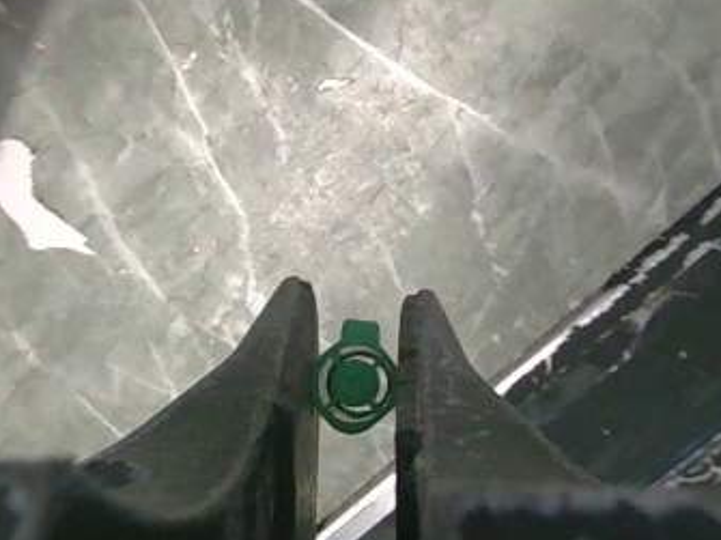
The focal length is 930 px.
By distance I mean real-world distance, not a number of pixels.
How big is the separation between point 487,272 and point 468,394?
14.3 centimetres

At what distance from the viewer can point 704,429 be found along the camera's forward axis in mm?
266

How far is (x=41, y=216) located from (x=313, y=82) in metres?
0.071

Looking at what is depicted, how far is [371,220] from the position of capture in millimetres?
226

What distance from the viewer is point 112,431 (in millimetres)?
253

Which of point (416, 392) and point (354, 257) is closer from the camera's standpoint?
point (416, 392)

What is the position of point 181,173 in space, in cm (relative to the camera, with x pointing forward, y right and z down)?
(21.5, -4.1, -2.3)

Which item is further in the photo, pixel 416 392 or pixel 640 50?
pixel 640 50

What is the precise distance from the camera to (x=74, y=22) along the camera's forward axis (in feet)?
0.640

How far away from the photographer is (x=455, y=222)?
228mm

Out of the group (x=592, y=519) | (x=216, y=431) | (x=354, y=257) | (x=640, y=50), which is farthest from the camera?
(x=354, y=257)

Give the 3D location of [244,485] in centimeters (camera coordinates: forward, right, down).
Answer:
(7.2, -0.9, 1.6)

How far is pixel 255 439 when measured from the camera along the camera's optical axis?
0.276 ft

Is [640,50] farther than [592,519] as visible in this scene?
Yes

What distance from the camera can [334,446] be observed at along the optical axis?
0.103 meters

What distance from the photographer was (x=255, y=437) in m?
0.085

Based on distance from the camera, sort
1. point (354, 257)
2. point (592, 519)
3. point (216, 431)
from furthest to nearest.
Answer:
1. point (354, 257)
2. point (216, 431)
3. point (592, 519)

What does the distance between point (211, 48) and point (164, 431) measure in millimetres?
130

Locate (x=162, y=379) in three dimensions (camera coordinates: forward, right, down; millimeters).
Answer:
(246, -51, 28)

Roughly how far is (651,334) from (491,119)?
0.262ft

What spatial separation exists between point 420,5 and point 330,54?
2.3 cm

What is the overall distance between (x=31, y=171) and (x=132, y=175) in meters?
0.022

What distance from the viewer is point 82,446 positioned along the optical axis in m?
0.255
